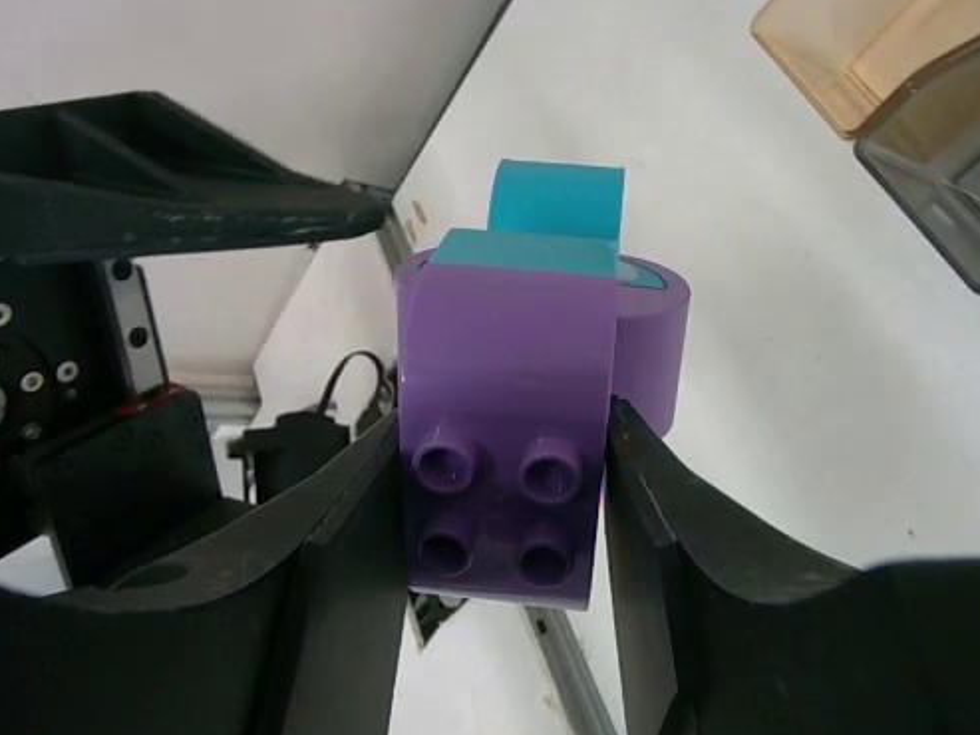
[INFO] the purple studded brick at (505, 350)_width (cm): 3.1
[INFO] the purple studded brick at (505, 350) maximum length (cm): 5.4
[INFO] the purple studded brick at (505, 350) distance to camera (cm): 11.9
